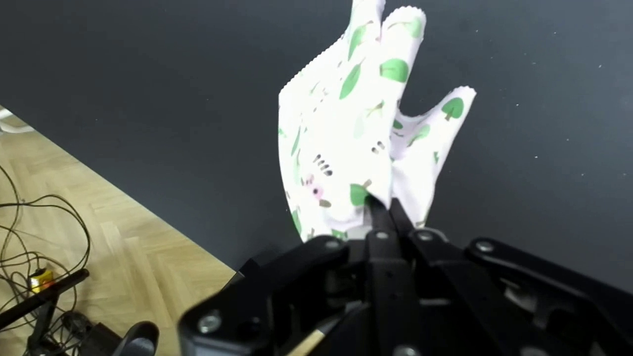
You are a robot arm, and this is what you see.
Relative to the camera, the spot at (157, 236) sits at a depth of 1623 mm.
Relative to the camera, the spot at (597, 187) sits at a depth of 362 mm.
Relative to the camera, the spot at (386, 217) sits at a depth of 145 mm.
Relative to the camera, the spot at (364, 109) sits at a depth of 168 mm.
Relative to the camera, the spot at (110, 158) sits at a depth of 528 mm.
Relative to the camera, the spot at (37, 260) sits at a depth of 1897 mm.
